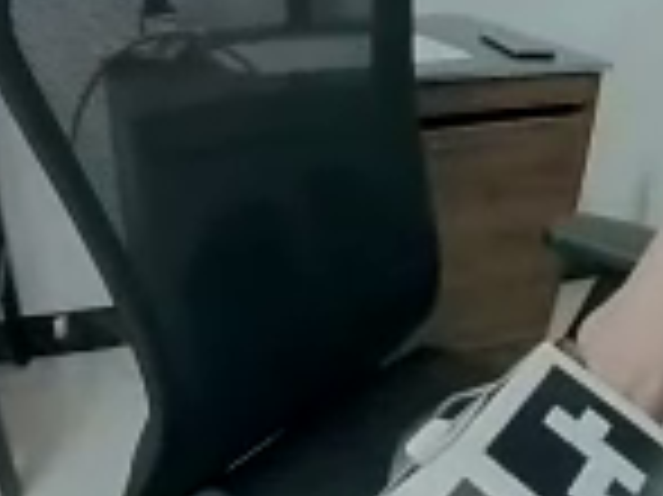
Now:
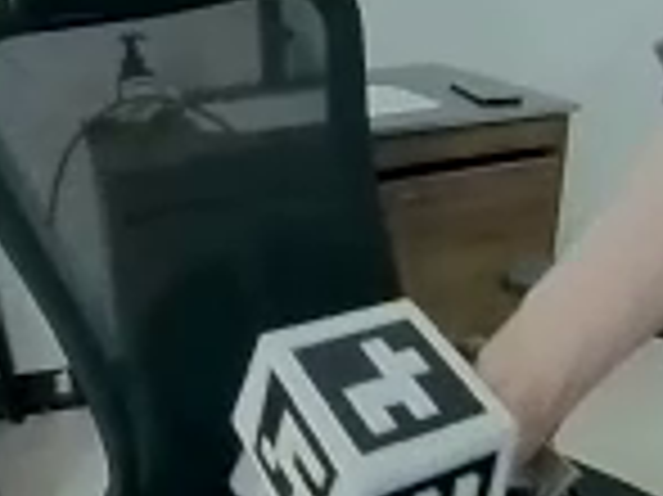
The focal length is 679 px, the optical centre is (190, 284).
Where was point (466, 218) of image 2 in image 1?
[495, 172]
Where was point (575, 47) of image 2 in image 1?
[607, 7]
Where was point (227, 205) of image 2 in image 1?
[273, 144]
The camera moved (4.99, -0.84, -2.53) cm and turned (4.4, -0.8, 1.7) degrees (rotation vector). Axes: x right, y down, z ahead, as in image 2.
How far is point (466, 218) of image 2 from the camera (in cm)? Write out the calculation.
Same point in image 1: (495, 172)
Lens distortion: too large to triangulate
Depth ≈ 107.2 cm
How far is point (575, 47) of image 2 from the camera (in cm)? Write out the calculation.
Same point in image 1: (607, 7)
Lens distortion: too large to triangulate
Depth ≈ 145.4 cm
